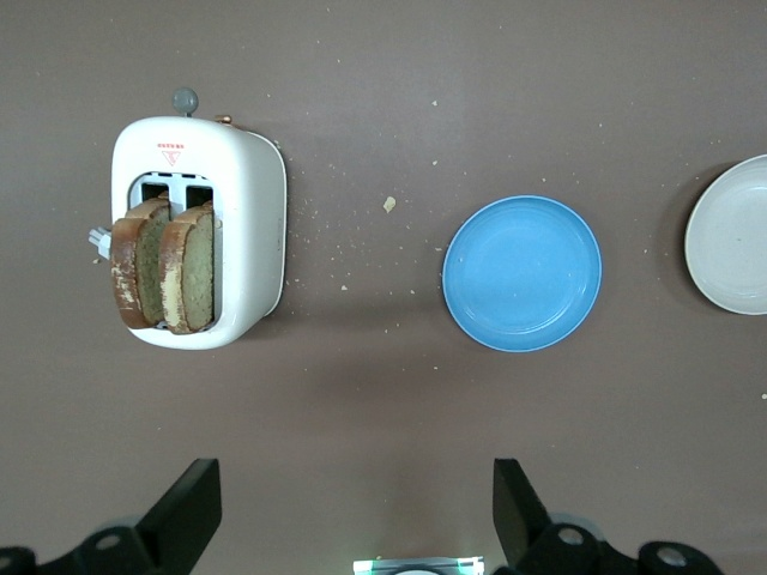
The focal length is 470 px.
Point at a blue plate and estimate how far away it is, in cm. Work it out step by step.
Location: (523, 262)
Opposite edges: (444, 273), (601, 273)
Span in the image = 601 - 444 = 157 px
True span ≈ 19.6 cm
Distance = focal length × true span / span in the image = 470 × 19.6 / 157 = 58.7 cm
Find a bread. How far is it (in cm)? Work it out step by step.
Location: (137, 234)
Opposite edges: (133, 327), (142, 203)
Span in the image = √((142 - 133)² + (327 - 203)²) = 124 px
True span ≈ 10.7 cm
Distance = focal length × true span / span in the image = 470 × 10.7 / 124 = 40.6 cm
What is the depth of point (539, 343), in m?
0.60
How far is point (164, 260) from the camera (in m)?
0.36
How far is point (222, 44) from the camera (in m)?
0.55
